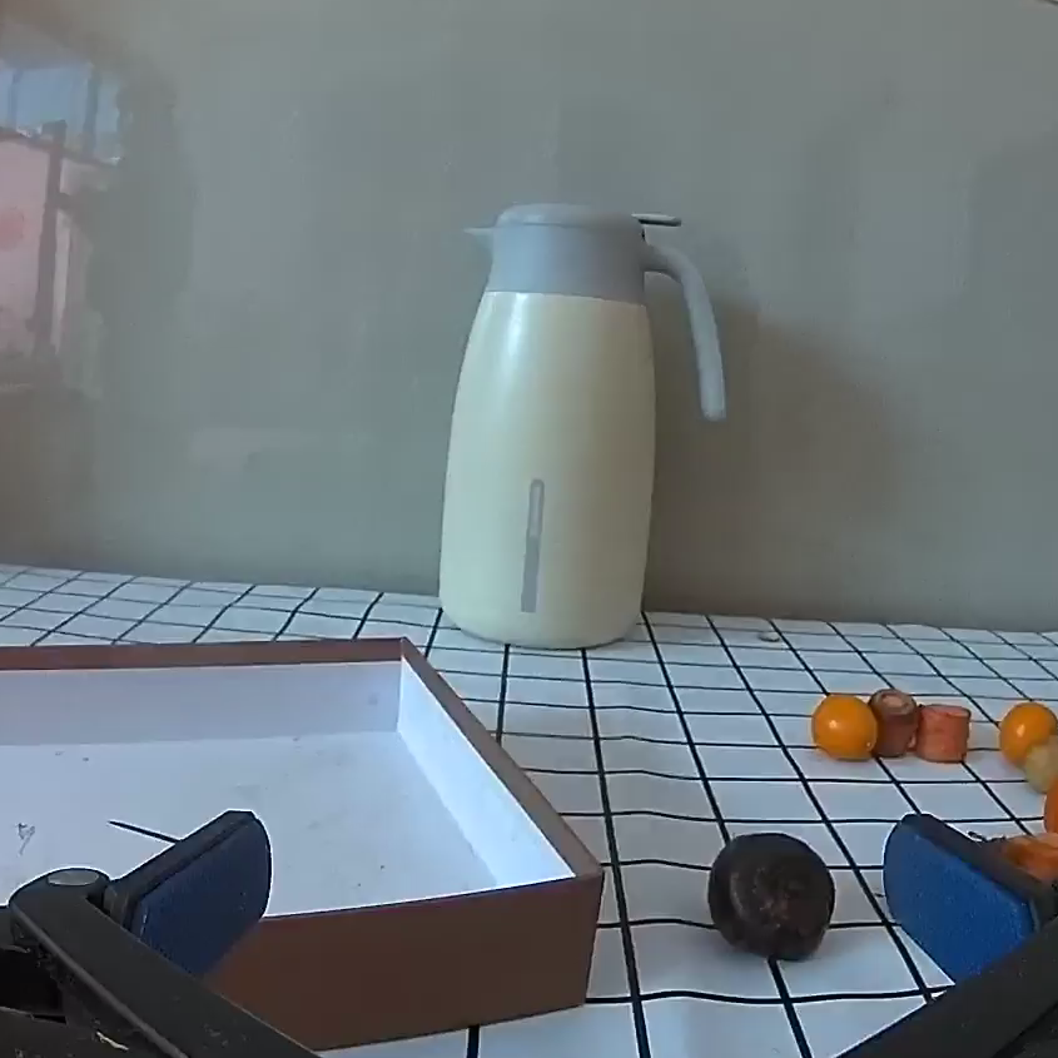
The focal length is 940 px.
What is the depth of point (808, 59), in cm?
62.5
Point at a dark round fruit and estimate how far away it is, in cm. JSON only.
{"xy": [771, 892], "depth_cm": 28.6}
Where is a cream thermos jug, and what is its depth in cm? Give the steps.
Pixel: (556, 395)
Endpoints: (563, 646), (609, 212)
Span in pixels = √((609 - 563)² + (646 - 212)²) = 436 px
Real span ≈ 27.0 cm
Distance = focal length × real span / span in pixels = 940 × 27.0 / 436 = 58.2 cm
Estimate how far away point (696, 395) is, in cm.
68.1
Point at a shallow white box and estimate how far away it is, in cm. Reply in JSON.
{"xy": [333, 761], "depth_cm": 40.1}
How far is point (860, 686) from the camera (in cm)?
56.3
